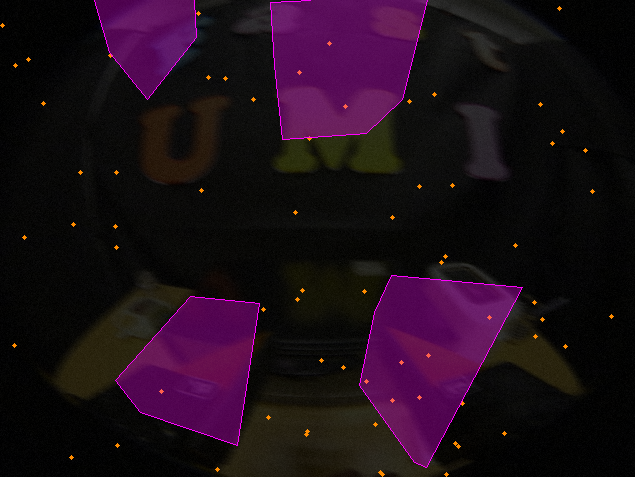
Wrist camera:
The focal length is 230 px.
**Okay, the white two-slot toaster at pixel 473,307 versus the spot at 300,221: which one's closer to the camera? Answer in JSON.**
{"estimate": "white two-slot toaster at pixel 473,307"}

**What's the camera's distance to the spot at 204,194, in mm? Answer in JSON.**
{"estimate_mm": 576}

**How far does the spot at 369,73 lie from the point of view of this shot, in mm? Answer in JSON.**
{"estimate_mm": 488}

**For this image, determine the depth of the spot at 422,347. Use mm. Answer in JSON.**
{"estimate_mm": 104}

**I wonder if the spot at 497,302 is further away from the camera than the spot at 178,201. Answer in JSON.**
{"estimate": false}

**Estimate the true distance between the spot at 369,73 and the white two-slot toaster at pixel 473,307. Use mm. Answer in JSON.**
{"estimate_mm": 709}

